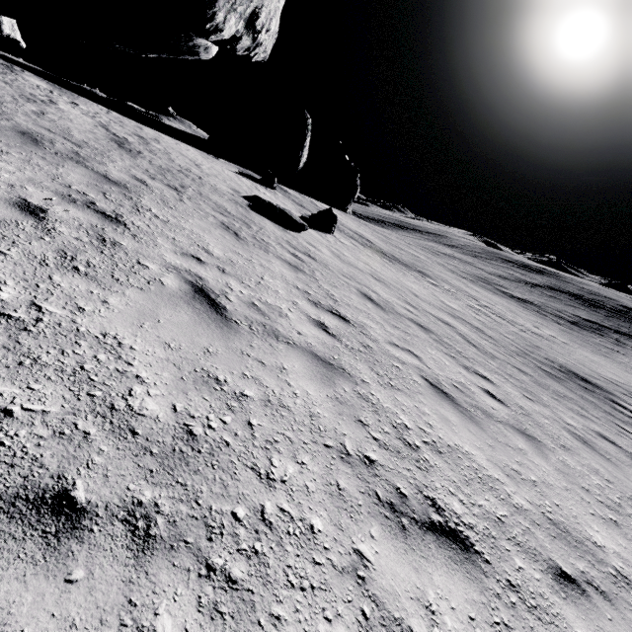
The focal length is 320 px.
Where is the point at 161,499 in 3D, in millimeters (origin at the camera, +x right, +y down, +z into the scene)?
(-886, 1051, 1812)

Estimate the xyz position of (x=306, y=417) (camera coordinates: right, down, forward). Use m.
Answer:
(-0.09, 0.99, 3.09)

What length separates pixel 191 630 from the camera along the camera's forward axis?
4.62ft

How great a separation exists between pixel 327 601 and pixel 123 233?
194 inches

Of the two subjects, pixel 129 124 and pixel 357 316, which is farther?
pixel 129 124

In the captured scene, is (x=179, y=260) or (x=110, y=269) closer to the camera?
(x=110, y=269)

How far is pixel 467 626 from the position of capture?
81.4 inches

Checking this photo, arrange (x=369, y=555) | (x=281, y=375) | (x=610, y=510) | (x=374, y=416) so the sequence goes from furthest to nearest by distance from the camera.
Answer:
1. (x=610, y=510)
2. (x=374, y=416)
3. (x=281, y=375)
4. (x=369, y=555)

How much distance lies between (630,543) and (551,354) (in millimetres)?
15292

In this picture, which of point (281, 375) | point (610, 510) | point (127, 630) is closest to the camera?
point (127, 630)

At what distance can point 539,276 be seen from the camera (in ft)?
177

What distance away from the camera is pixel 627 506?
5.07 m

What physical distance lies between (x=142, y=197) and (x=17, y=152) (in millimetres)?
1910

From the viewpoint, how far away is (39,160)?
5.50 metres

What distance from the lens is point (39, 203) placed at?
414cm

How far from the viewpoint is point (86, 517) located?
1.57 m

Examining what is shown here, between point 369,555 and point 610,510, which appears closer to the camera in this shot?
point 369,555

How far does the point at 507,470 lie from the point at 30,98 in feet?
48.1

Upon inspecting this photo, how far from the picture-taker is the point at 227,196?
1159cm

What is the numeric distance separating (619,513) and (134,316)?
714cm

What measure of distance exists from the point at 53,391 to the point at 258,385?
1.58 meters

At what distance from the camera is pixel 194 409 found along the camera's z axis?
2482mm

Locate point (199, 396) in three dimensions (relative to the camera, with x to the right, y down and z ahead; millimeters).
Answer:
(-965, 669, 2627)
